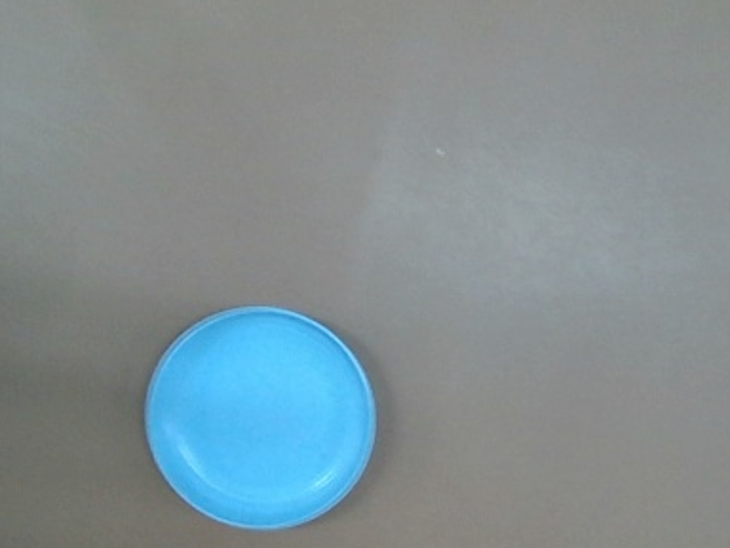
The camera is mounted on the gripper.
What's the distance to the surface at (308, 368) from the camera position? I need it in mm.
The depth is 659 mm.
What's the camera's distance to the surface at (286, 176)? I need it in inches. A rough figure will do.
The surface at (286, 176) sits about 26 in away.
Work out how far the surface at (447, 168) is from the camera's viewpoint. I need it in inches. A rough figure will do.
Roughly 26 in.
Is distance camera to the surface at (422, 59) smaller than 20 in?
No.
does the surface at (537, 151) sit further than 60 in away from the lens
No.
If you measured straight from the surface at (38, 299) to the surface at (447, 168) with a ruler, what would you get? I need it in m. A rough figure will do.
That's roughly 0.38 m.
